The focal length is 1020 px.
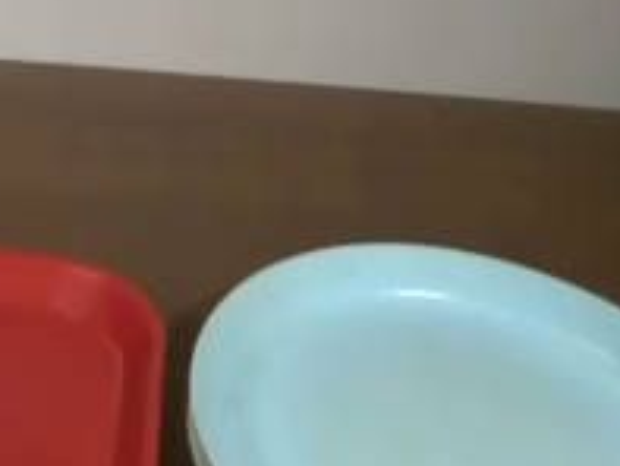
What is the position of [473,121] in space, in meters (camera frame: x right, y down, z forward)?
(0.090, -0.065, 0.615)

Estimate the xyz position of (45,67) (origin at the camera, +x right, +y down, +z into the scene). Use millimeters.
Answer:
(-156, -98, 588)

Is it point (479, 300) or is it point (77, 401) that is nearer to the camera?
point (77, 401)

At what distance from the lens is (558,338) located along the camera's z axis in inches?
16.10

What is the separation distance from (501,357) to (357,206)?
0.425 feet

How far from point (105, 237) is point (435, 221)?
159 millimetres

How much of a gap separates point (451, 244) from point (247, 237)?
9.4 centimetres

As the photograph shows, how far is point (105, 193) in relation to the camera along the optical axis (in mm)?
477

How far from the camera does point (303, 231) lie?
18.85 inches

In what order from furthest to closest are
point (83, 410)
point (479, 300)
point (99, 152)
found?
point (99, 152), point (479, 300), point (83, 410)

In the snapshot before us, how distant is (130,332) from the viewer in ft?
1.241

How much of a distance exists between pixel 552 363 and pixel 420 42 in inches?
10.75

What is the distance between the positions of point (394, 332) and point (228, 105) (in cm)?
22.7

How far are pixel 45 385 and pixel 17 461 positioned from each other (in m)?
0.039

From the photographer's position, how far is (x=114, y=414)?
1.146 ft

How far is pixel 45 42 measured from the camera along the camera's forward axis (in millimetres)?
592

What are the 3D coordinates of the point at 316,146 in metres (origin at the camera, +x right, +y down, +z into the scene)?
(0.001, -0.046, 0.555)

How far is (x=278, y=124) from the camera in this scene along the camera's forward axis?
57.1 centimetres

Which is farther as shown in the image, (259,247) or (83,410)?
(259,247)

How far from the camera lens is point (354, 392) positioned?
371mm

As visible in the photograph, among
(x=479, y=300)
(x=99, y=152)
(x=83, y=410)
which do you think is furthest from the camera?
(x=99, y=152)

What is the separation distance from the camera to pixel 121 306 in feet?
1.262
